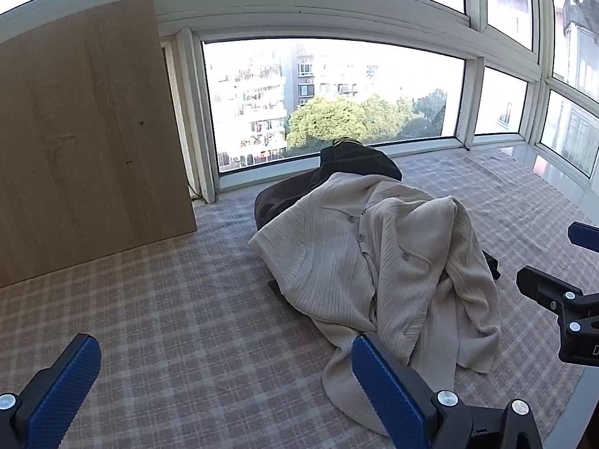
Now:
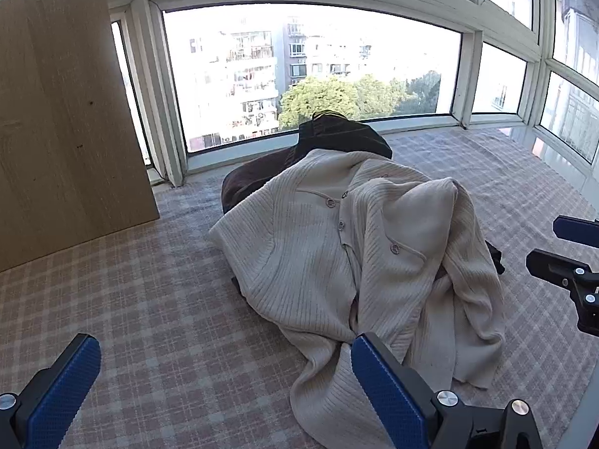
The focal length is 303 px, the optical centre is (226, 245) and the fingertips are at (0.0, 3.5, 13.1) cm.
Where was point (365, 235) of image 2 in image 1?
[381, 244]
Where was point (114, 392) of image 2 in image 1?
[166, 380]
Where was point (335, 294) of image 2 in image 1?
[358, 292]
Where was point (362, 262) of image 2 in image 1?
[379, 266]
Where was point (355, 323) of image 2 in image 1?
[374, 316]
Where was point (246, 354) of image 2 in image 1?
[283, 345]
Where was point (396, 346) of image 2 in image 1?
[408, 334]
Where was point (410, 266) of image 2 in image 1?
[418, 270]
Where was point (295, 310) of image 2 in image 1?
[326, 304]
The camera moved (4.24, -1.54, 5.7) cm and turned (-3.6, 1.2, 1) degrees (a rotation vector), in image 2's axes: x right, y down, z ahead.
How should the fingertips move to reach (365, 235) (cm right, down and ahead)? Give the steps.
Same point in image 1: (381, 244)
Lens distortion: too large to triangulate
Estimated depth ≈ 28.4 cm
Right of the camera ≈ 14.0 cm
Down from the camera ≈ -1.0 cm
From the fingertips = (right, down, depth) − fingertips = (14.0, -1.0, 28.4) − (0.0, 3.5, 13.1) = (14.0, -4.5, 15.3) cm
Between the fingers? no
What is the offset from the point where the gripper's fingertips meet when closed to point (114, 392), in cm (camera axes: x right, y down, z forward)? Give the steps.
Same point in image 1: (166, 380)
Lens distortion: too large to triangulate
Estimated depth ≈ 27.2 cm
Right of the camera ≈ -11.6 cm
Down from the camera ≈ 15.2 cm
From the fingertips = (right, down, depth) − fingertips = (-11.6, 15.2, 27.2) − (0.0, 3.5, 13.1) = (-11.6, 11.7, 14.1) cm
Between the fingers? no
